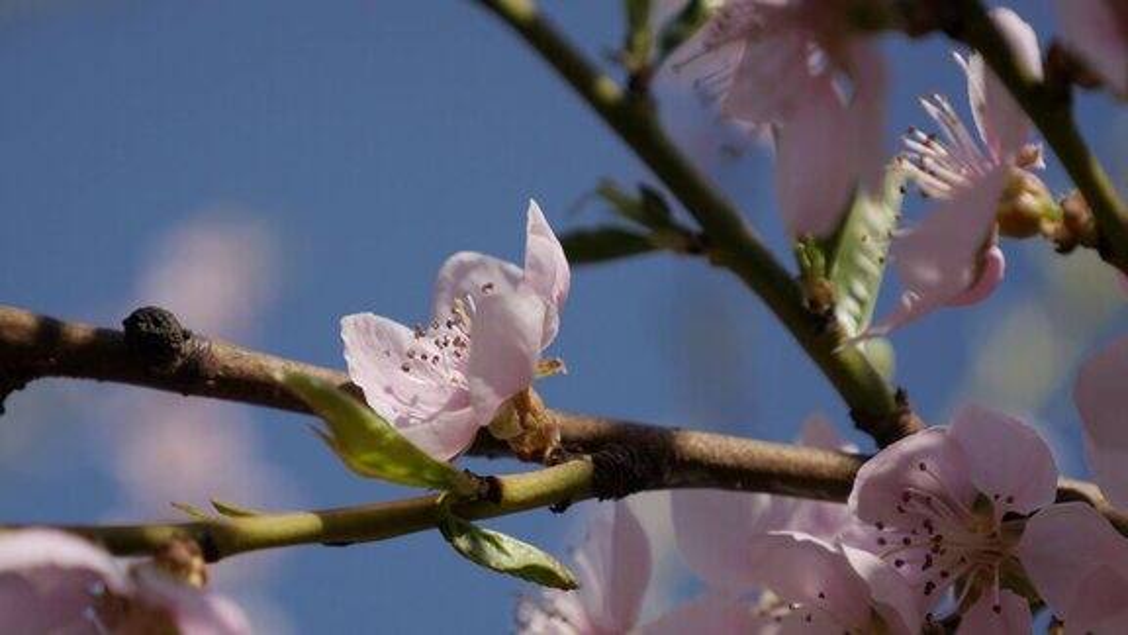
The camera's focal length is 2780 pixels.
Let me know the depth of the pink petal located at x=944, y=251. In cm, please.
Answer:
That's 28.4 cm.
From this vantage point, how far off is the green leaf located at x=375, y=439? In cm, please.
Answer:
Close to 29.9 cm.
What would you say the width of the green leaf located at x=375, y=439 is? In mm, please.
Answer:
About 6 mm.
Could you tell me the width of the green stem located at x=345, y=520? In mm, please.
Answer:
Around 4 mm, I'd say.
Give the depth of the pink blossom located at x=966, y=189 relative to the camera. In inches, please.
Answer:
I'd estimate 11.9 in.
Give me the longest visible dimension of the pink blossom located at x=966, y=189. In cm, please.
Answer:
My estimate is 3.4 cm.
